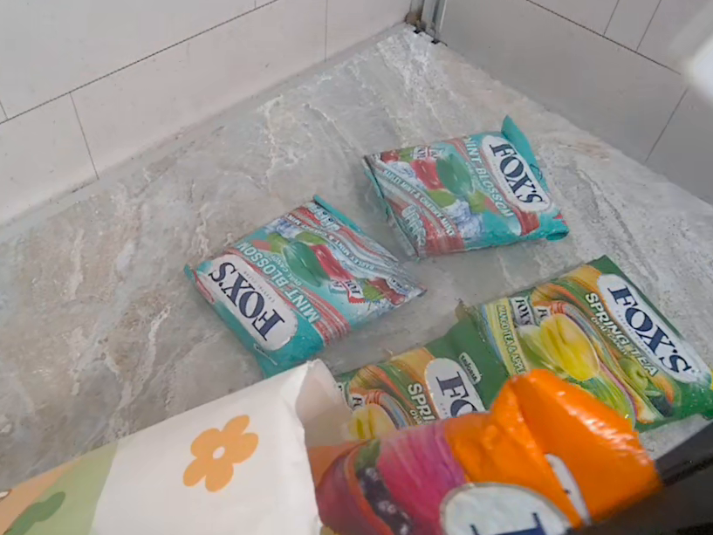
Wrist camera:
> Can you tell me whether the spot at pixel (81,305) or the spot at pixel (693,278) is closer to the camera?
The spot at pixel (81,305).
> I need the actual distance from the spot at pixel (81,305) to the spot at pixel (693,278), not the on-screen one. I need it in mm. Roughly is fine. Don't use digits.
Five hundred eleven millimetres.
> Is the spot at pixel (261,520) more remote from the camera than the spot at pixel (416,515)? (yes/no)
No.
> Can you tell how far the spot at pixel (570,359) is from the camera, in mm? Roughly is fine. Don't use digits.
Four hundred twenty-six millimetres.
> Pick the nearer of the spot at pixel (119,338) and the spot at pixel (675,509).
The spot at pixel (675,509).
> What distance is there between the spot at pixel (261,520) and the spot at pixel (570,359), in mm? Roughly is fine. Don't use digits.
Three hundred thirty-eight millimetres.
